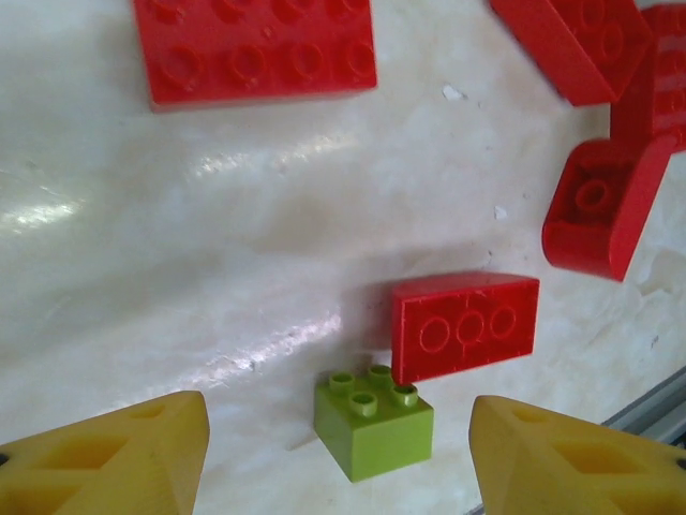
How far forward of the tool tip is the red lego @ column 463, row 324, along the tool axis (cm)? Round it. Approximately 6 cm
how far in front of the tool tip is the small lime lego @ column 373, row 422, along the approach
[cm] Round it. Approximately 3 cm
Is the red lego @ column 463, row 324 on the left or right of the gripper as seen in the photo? Right
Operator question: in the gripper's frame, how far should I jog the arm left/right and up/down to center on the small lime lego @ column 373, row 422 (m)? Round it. Right: 0.01 m, down: 0.03 m
